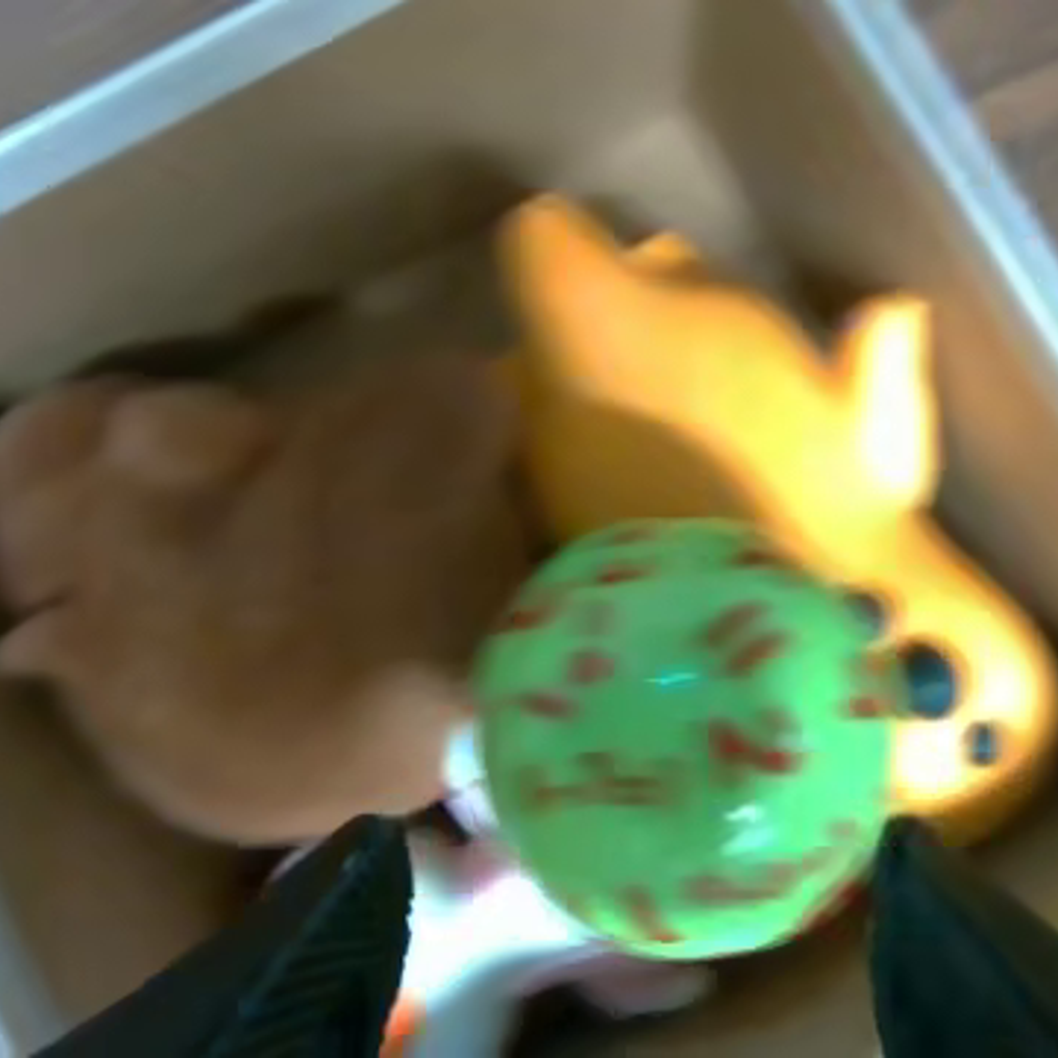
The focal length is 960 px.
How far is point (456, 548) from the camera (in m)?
0.16
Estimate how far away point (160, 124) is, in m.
0.16
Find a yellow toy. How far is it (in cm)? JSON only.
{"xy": [850, 501], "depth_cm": 17.2}
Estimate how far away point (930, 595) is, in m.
0.17
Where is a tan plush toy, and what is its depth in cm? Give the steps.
Pixel: (236, 601)
Opposite edges: (247, 396), (268, 842)
Size in pixels = √((268 − 247)² + (842 − 396)²) = 446 px
Physical size ≈ 8.0 cm
Depth = focal length × physical size ÷ size in pixels = 960 × 8.0 ÷ 446 = 17.2 cm
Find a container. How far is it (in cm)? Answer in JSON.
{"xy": [30, 160], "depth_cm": 15.2}
